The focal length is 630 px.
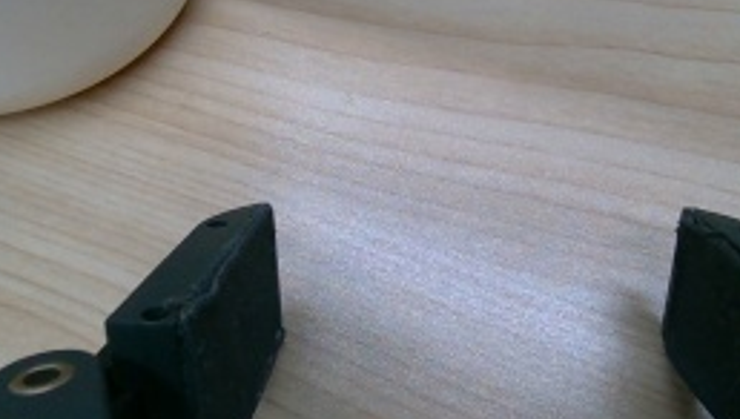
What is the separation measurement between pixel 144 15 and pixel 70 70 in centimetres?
1.8

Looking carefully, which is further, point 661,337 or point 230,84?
point 230,84

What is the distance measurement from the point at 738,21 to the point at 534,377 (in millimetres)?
98

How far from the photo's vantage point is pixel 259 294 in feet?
0.273

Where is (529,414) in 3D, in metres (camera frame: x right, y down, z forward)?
(0.025, 0.033, 0.096)

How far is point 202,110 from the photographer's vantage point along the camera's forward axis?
0.435 feet

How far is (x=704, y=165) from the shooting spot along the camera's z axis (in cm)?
11.7

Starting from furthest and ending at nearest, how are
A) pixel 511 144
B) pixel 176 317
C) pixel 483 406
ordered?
pixel 511 144, pixel 483 406, pixel 176 317

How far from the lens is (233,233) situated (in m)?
0.081

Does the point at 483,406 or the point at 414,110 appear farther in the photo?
the point at 414,110

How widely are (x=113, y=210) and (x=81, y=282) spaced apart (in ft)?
0.049

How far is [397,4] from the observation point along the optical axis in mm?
145

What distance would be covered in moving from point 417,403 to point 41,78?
0.307 feet

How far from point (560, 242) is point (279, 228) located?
2.03 inches

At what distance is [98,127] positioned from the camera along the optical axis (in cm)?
13.2

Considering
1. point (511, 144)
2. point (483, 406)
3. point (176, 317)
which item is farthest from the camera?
point (511, 144)

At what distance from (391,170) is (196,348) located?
0.213 ft

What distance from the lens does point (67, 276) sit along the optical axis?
0.115 meters

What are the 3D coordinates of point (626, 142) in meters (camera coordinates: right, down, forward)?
(0.052, -0.014, 0.121)

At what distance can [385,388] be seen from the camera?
0.329 feet

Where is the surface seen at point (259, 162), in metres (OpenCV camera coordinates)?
(-0.021, -0.009, 0.125)

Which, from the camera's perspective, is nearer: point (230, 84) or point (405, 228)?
point (405, 228)

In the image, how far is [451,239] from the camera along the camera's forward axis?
113 mm
